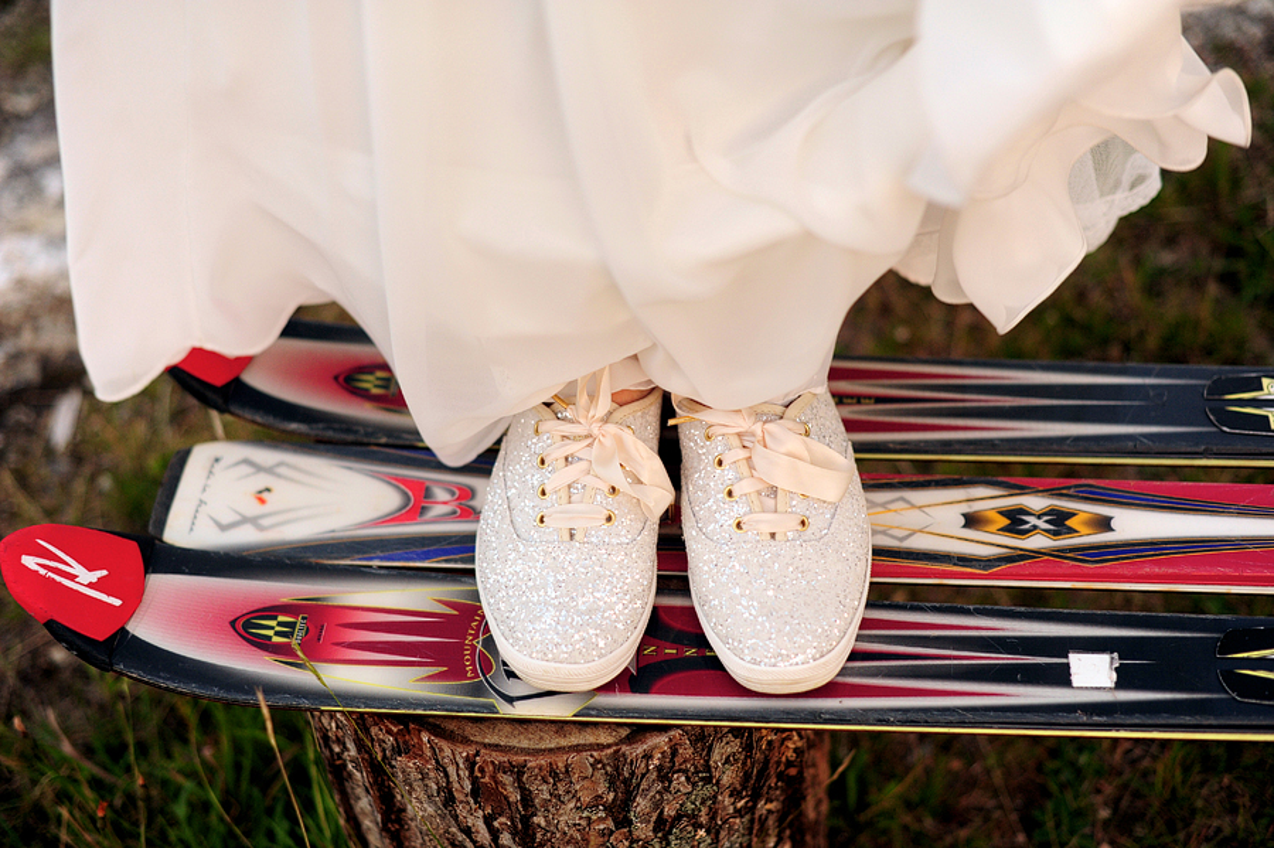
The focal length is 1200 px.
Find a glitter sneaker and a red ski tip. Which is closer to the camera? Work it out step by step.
Glitter sneaker: pixel (572, 537), depth: about 63.0 cm
Red ski tip: pixel (213, 365), depth: about 83.1 cm
Depths: 63.0 < 83.1
Closer: glitter sneaker
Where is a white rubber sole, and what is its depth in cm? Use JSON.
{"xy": [789, 673], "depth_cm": 59.8}
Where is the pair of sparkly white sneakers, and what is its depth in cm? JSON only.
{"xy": [729, 528], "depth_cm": 63.1}
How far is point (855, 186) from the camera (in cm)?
51.1
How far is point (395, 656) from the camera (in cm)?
65.3
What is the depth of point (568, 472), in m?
0.637
